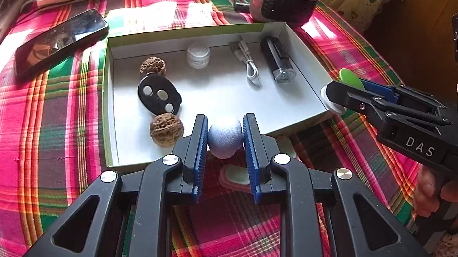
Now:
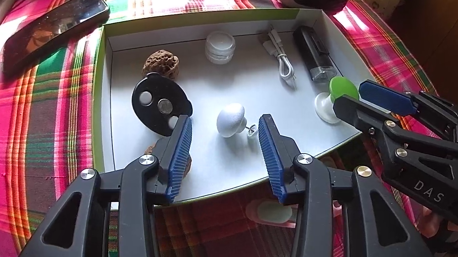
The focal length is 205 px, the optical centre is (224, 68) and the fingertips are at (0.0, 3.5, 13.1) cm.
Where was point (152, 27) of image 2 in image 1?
[145, 40]
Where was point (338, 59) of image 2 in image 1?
[299, 62]
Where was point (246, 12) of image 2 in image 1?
[220, 27]
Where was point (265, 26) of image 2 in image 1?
[235, 38]
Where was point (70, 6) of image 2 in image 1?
[75, 22]
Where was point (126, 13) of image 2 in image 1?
[123, 29]
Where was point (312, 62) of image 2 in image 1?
[274, 65]
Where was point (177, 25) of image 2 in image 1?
[165, 38]
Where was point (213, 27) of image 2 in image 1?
[194, 40]
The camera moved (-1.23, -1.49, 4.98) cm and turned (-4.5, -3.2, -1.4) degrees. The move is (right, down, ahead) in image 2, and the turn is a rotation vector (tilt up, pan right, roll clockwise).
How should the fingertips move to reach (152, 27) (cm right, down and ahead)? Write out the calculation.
In image 1: (145, 40)
Lens distortion: small
Without the rotation = (145, 40) rotated by (4.5, 3.2, 1.4) degrees = (158, 22)
Disparity in x = 158 − 152 = 6 px, too small to triangulate
Estimated depth ≈ 17.2 cm
Right of the camera ≈ -6.3 cm
Down from the camera ≈ -3.7 cm
From the fingertips = (right, down, depth) − fingertips = (-6.3, -3.7, 17.2) − (0.0, 3.5, 13.1) = (-6.3, -7.2, 4.1) cm
Between the fingers? no
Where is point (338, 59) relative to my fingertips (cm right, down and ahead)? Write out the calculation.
In image 1: (299, 62)
Lens distortion: too large to triangulate
Estimated depth ≈ 20.8 cm
Right of the camera ≈ 13.0 cm
Down from the camera ≈ -1.0 cm
From the fingertips = (right, down, depth) − fingertips = (13.0, -1.0, 20.8) − (0.0, 3.5, 13.1) = (13.0, -4.5, 7.7) cm
Between the fingers? no
